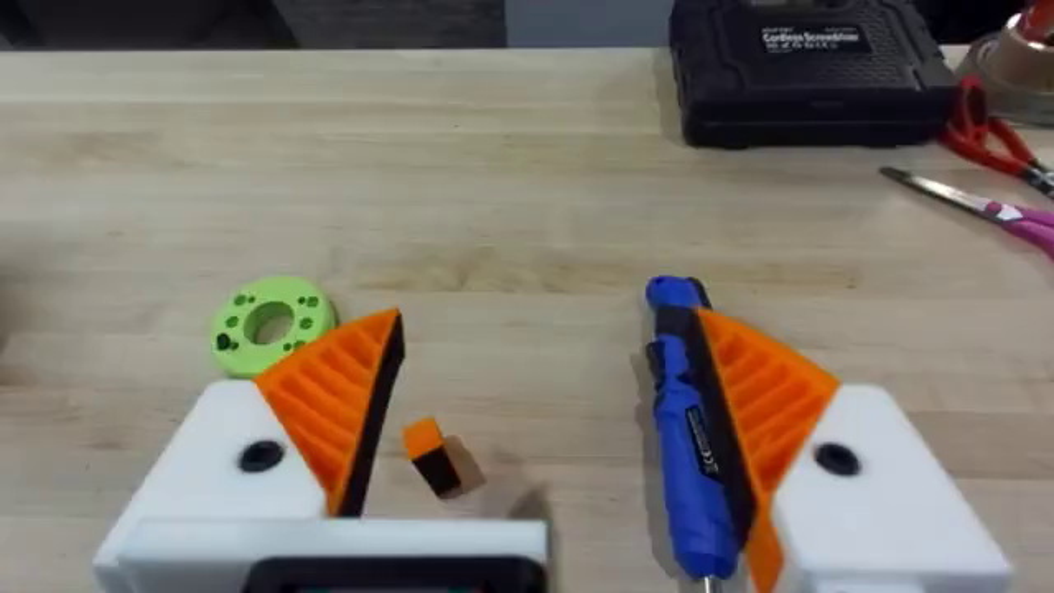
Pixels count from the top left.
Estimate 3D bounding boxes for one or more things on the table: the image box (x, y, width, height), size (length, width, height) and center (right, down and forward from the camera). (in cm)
1. orange and black block: [403, 417, 58, 80], [2.8, 2.0, 8.6], [-5.6, 10.0, 36.8] cm

